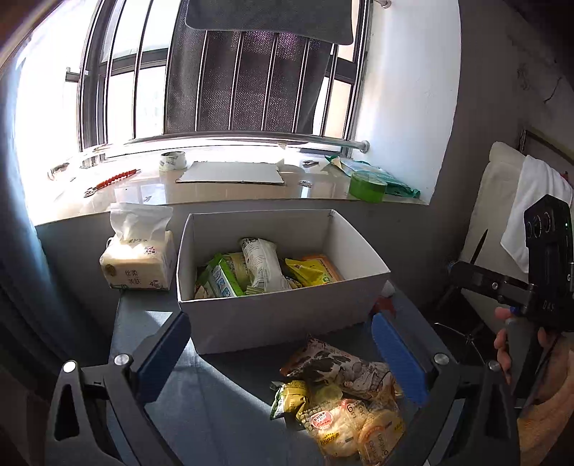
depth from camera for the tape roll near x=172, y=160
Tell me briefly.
It's roughly 56.4 cm from the lens.

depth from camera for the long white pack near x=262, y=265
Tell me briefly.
It's roughly 30.5 cm from the lens.

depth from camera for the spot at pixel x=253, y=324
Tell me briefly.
It's roughly 25.7 cm from the lens.

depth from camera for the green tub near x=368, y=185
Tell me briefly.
It's roughly 50.7 cm from the lens.

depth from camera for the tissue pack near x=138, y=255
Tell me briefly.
It's roughly 31.4 cm from the lens.

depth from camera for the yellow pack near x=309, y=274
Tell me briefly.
It's roughly 37.2 cm from the lens.

